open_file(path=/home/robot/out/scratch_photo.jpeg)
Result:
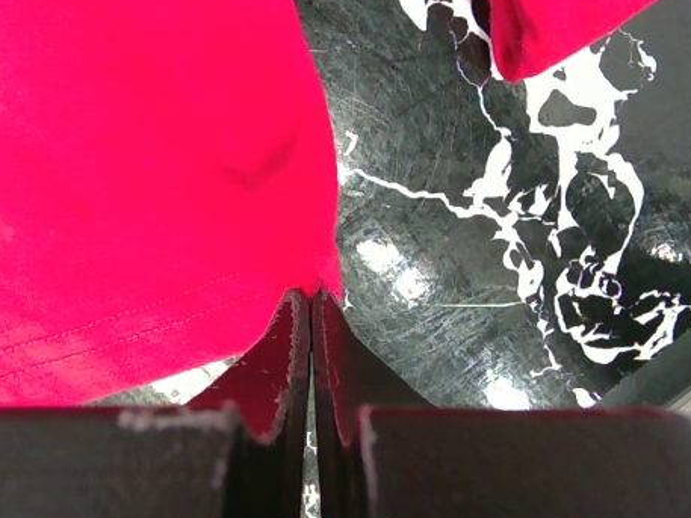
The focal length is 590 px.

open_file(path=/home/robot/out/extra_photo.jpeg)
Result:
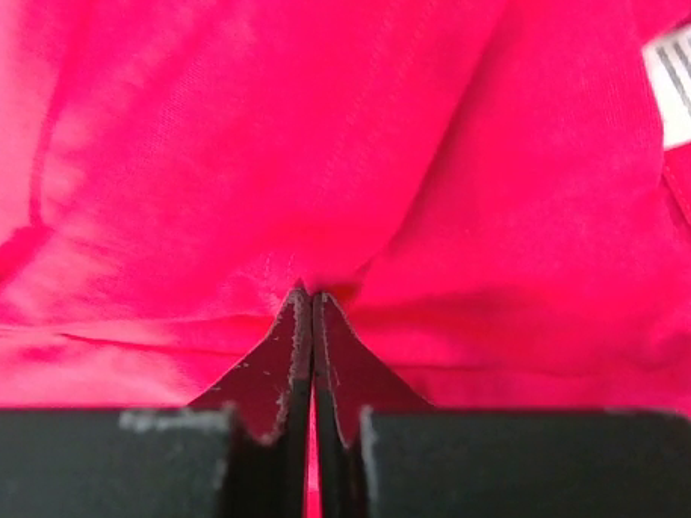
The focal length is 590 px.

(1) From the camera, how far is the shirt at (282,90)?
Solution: Approximately 14.0 centimeters
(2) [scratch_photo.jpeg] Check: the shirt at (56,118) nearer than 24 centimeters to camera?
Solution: Yes
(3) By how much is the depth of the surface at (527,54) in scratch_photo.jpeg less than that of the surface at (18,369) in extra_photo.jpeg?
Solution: 4.6 centimeters
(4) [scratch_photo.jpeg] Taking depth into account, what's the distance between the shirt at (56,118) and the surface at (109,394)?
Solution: Approximately 7.7 centimeters
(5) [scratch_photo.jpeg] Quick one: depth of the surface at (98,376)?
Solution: Approximately 16.2 centimeters
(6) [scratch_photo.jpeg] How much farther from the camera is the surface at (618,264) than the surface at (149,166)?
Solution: Approximately 4.1 centimeters
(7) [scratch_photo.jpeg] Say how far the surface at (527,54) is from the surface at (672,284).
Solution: Approximately 9.9 centimeters
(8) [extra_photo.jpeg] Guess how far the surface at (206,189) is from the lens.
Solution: Approximately 15.1 centimeters
